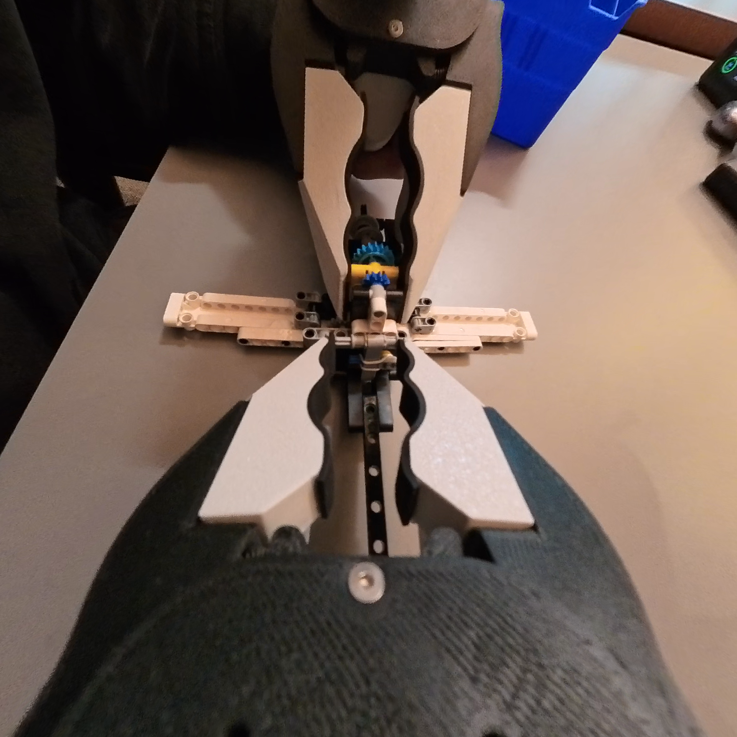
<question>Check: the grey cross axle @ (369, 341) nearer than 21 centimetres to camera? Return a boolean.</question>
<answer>true</answer>
